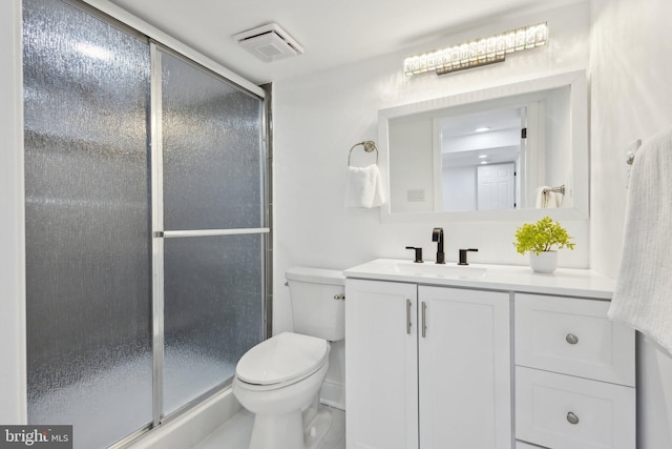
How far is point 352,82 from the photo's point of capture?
1.98 m

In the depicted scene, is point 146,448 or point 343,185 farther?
point 343,185

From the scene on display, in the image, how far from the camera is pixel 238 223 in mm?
2037

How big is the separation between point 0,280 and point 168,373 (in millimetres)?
1526

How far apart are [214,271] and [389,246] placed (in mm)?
1052

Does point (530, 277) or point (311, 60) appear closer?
point (530, 277)

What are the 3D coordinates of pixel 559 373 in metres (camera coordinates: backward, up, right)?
(-1.08, -0.51, 0.77)

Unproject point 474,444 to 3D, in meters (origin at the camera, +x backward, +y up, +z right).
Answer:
(-1.19, -0.84, 0.53)

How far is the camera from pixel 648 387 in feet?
3.13

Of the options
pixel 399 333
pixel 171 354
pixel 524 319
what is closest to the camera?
pixel 524 319

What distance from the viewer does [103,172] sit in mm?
1339

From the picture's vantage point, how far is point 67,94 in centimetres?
122

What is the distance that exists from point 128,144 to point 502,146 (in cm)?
179

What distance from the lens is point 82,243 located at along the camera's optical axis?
1264 mm

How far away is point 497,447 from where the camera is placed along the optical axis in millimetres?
1161

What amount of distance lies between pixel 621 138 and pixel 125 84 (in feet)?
6.65

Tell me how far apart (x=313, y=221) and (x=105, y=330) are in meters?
1.24

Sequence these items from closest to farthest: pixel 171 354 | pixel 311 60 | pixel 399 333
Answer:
1. pixel 399 333
2. pixel 171 354
3. pixel 311 60

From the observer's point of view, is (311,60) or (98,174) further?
(311,60)

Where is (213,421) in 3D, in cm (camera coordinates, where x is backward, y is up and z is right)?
(-178, -112, -70)

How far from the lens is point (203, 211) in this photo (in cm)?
179

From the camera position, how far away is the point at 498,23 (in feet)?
5.21

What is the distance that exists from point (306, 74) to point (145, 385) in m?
2.03
